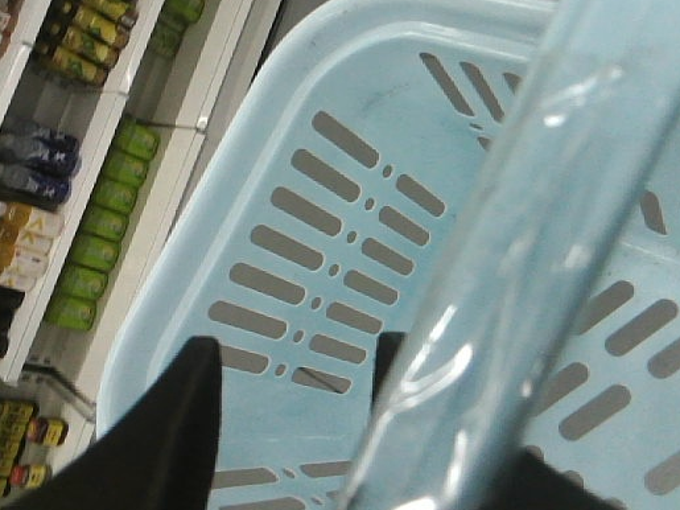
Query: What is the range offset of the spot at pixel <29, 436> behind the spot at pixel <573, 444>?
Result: Roughly 1.69 meters
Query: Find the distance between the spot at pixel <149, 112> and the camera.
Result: Roughly 2.22 meters
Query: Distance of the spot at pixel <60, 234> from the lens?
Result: Roughly 1.84 meters
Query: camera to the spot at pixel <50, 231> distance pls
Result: Roughly 1.82 meters
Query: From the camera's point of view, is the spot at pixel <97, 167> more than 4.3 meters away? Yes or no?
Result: No
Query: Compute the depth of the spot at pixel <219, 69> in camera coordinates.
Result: Roughly 2.02 meters
